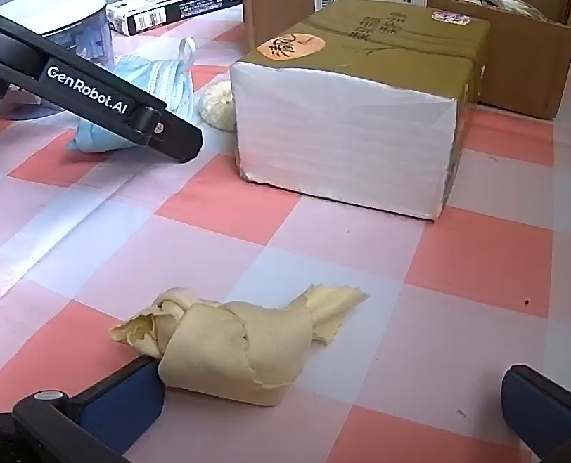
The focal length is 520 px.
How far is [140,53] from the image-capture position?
41.0cm

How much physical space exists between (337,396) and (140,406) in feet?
0.192

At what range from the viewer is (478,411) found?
142 millimetres

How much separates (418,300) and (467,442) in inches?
2.32

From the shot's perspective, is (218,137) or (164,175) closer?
(164,175)

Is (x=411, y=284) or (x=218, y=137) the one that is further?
(x=218, y=137)

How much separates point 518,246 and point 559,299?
0.105ft

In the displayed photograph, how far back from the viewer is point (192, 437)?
139 millimetres

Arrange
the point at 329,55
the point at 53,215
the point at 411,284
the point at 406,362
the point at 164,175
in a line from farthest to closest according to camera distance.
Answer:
the point at 164,175 → the point at 53,215 → the point at 329,55 → the point at 411,284 → the point at 406,362

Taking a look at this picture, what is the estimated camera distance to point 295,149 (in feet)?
0.724

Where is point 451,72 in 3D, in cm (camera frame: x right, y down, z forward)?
(6.6, -6.4, 19.7)

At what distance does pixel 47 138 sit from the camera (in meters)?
0.297

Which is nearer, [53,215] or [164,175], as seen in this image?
[53,215]

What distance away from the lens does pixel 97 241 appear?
8.40 inches

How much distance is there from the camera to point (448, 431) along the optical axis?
13.7cm

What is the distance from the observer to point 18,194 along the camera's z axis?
9.71 inches

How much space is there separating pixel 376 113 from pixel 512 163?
0.100 metres

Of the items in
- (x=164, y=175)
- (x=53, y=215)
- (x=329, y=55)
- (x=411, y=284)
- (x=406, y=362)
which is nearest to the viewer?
(x=406, y=362)

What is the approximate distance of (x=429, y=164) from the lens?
197 millimetres

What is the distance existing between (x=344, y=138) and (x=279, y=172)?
3.7cm

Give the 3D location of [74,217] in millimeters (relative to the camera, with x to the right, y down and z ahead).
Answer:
(-97, -7, 227)

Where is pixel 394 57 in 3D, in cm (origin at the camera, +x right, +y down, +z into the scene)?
(4.4, -7.2, 20.5)

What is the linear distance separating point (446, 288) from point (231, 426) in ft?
0.302
